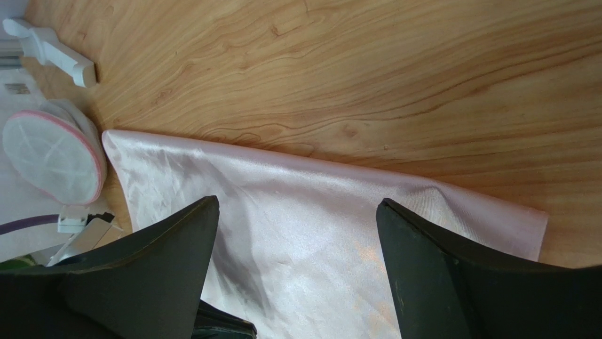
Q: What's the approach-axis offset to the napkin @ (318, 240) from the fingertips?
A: 21 mm
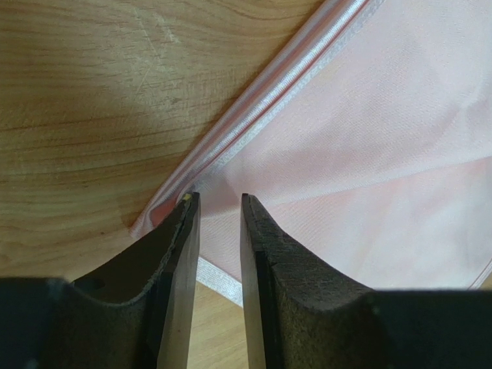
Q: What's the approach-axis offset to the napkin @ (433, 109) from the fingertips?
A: 63 mm
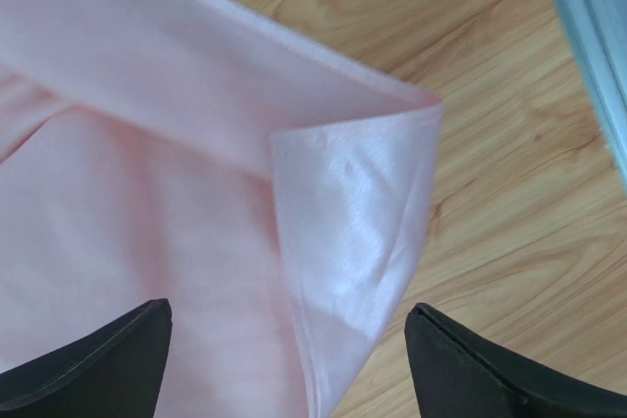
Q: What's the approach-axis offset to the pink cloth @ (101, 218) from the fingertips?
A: 79 mm
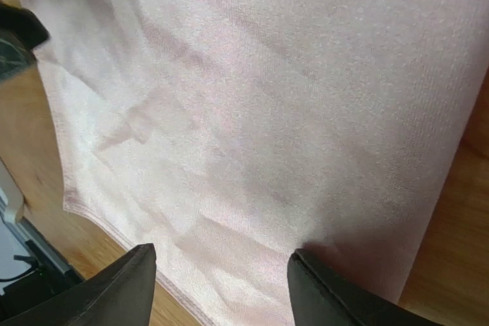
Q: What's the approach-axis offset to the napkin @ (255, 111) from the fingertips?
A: 30 mm
